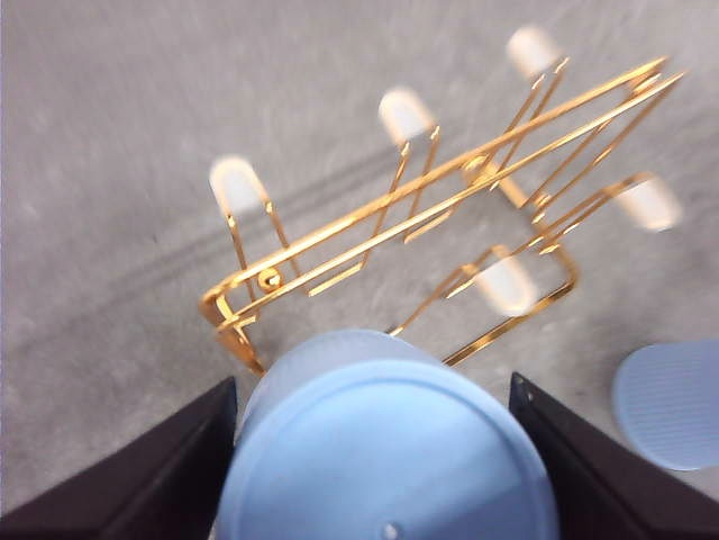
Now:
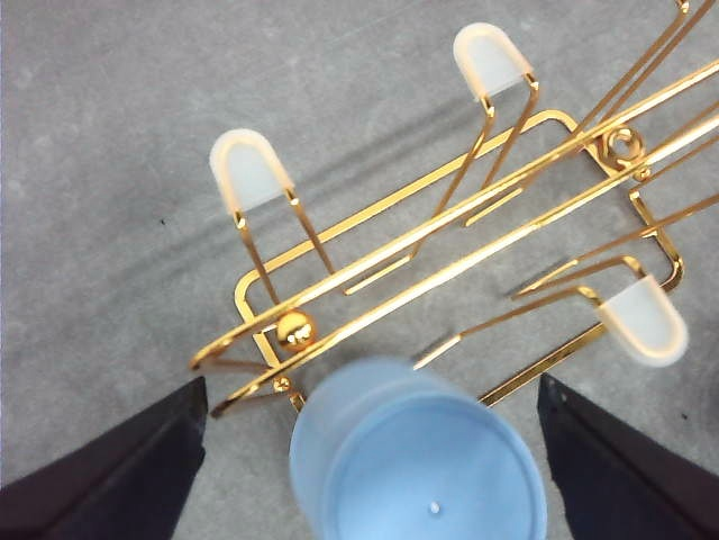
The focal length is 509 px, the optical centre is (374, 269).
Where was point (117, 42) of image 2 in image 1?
[119, 94]
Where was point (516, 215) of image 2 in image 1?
[445, 235]
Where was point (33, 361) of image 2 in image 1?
[40, 353]
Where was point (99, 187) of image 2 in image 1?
[102, 210]
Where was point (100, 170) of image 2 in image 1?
[103, 196]
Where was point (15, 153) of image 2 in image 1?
[29, 182]
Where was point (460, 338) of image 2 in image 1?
[401, 328]
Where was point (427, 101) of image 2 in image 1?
[374, 146]
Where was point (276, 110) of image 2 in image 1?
[252, 151]
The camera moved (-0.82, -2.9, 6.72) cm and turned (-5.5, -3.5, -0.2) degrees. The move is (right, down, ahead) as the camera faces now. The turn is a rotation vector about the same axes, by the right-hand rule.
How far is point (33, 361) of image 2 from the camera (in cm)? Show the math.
Match in image 1: (40, 353)
Lens distortion: small
Without the rotation = (40, 353) rotated by (5.5, 3.5, 0.2) degrees = (86, 300)
Parallax in y = 300 - 361 = -61 px
Pixels from centre = 300 - 269 = 31 px
Depth = (focal length * move down - pixels from centre * move ahead) / parallax = (509 * (-2.9) - 31 * 6.72) / (-61) = (-1476.1 - 208.32) / (-61) = -1684.42 / (-61) = 27.6 cm
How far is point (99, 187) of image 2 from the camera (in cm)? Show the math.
Match in image 1: (102, 210)
Lens distortion: small
Without the rotation = (102, 210) rotated by (5.5, 3.5, 0.2) degrees = (137, 161)
Parallax in x = 137 - 99 = 38 px
Pixels from centre = 137 - 374 = -237 px
Depth = (focal length * move right - pixels from centre * move ahead) / parallax = (509 * (-0.82) - (-237) * 6.72) / 38 = (-417.38 - (-1592.64)) / 38 = 1175.26 / 38 = 30.9 cm
